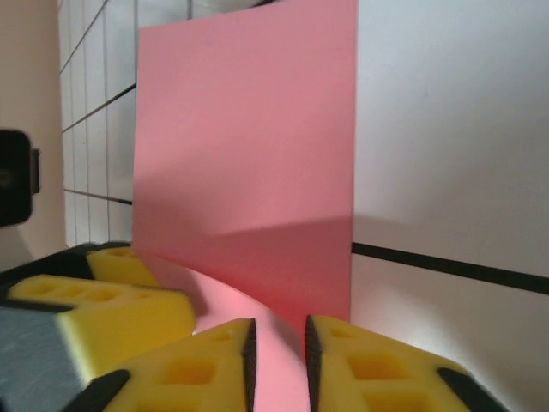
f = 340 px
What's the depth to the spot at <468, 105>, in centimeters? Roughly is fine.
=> 9 cm
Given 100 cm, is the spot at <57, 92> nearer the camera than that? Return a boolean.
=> true
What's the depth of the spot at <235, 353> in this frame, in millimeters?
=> 70 mm
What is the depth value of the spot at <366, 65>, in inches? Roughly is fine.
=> 4 in
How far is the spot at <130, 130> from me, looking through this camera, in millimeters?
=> 294 mm
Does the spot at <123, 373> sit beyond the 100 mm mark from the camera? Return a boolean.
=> false
